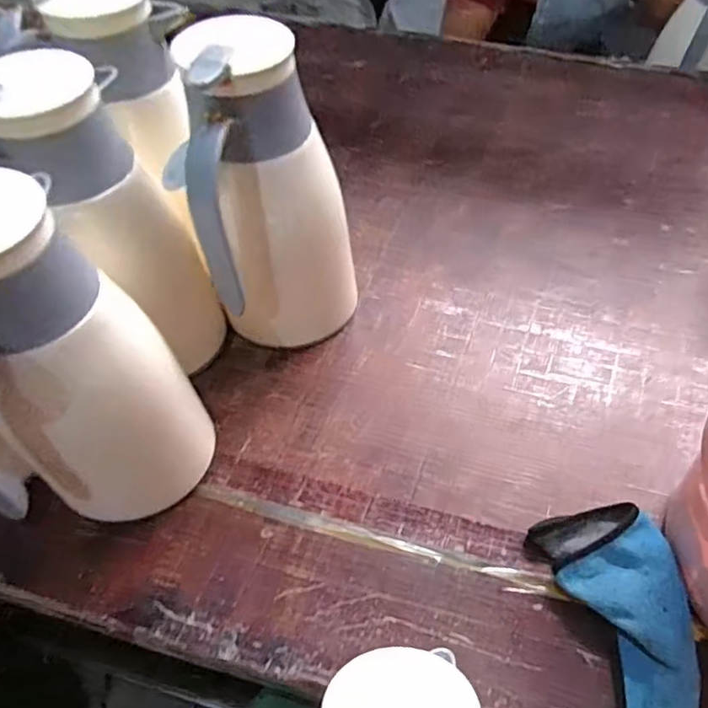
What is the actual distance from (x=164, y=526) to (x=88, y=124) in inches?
12.03

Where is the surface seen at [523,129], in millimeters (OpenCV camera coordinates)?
(244, -304, 921)

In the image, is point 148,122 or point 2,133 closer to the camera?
point 2,133

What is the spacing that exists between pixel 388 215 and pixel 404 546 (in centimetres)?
42.5

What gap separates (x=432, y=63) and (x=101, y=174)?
63.7cm

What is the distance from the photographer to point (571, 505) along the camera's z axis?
495 mm

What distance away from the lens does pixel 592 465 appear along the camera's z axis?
521mm

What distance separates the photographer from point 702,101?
938 millimetres

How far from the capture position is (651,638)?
0.39m

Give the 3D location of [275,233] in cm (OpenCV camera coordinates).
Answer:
(-6.3, -9.5, 55.0)

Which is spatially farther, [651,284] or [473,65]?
[473,65]

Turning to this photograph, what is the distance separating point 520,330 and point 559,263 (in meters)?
0.12

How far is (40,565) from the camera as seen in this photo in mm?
497

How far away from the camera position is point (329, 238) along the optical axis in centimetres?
59.5

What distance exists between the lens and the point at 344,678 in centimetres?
32.7

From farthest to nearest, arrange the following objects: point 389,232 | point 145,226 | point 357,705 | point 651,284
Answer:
point 389,232 → point 651,284 → point 145,226 → point 357,705

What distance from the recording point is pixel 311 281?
598mm

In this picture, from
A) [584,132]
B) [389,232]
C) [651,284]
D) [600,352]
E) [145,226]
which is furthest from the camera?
[584,132]

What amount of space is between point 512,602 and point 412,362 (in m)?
0.26

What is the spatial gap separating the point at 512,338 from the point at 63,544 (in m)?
0.45

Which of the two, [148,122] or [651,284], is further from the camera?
[651,284]

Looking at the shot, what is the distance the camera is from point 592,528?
0.46m

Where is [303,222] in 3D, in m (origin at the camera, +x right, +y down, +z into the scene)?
(-0.040, -0.106, 0.567)
